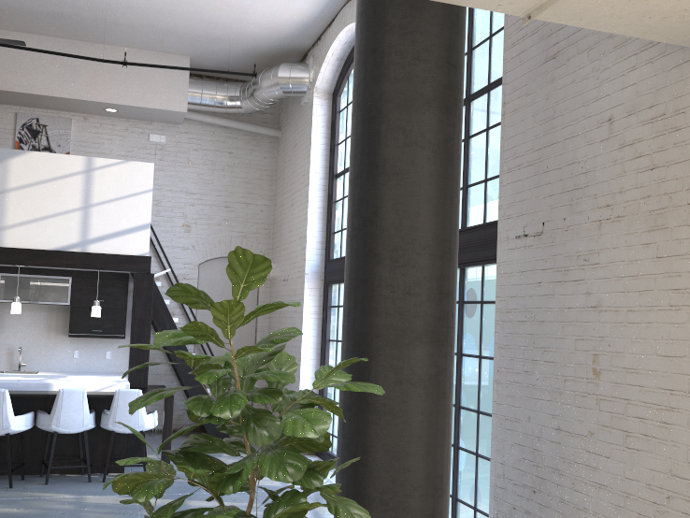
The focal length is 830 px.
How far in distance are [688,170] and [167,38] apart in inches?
353

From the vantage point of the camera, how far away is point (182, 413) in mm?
12492

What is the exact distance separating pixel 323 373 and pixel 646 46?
3190 millimetres

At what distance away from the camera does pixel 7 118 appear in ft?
39.6

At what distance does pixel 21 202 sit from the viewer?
9.50m

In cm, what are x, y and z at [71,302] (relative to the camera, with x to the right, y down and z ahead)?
(-370, 59, 1147)

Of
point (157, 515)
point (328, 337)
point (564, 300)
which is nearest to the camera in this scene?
point (157, 515)

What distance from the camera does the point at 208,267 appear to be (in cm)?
1281

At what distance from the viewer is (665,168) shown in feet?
12.6

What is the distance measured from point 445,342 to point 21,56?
9.58 metres

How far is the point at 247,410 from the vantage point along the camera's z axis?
154cm

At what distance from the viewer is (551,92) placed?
494 cm

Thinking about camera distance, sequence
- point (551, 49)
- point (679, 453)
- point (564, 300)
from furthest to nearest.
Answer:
point (551, 49) → point (564, 300) → point (679, 453)

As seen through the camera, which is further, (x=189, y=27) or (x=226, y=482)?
(x=189, y=27)

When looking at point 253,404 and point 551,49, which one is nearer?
point 551,49

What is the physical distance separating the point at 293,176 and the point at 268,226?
55.9 inches

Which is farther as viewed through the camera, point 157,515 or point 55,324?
point 55,324

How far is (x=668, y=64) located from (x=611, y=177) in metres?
0.65

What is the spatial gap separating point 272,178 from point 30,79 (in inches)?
145

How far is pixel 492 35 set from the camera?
21.4ft

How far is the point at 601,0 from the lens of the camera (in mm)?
3222

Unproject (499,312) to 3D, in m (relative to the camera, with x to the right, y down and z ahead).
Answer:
(1.02, 0.35, 5.41)

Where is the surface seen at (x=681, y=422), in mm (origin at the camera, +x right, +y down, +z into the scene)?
(1505, 731, 3627)
